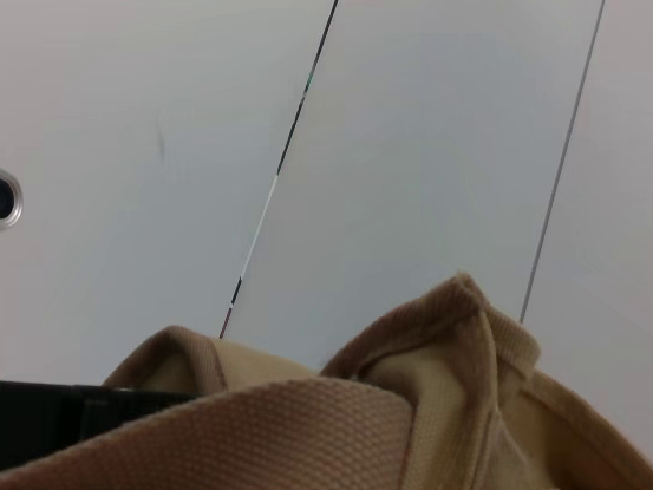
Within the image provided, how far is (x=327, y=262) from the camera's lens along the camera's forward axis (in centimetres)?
84.8

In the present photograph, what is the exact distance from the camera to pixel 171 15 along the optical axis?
81.4 cm

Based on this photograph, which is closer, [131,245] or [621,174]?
[621,174]

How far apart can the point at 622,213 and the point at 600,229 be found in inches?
0.93

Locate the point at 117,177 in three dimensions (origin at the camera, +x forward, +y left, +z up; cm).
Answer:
(78.6, 22.6, 7.3)

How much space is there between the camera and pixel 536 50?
72.0 centimetres

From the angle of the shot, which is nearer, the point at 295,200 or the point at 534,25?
the point at 534,25

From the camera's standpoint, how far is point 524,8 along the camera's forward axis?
0.74 m

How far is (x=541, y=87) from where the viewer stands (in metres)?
0.70

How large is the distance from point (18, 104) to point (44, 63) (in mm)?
50

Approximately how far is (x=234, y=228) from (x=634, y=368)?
493 millimetres

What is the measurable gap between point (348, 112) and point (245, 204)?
0.17 m

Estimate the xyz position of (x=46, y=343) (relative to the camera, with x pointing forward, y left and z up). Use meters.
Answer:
(0.750, 0.286, -0.100)

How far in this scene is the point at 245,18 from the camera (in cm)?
87.9

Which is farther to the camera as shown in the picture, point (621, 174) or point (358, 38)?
point (358, 38)

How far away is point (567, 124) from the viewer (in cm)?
67.8

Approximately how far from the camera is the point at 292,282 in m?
0.87

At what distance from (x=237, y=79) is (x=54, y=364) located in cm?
38.8

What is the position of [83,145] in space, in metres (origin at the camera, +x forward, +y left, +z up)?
(0.758, 0.252, 0.103)

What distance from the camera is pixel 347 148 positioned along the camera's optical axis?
2.883 ft

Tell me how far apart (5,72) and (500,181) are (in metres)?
0.49
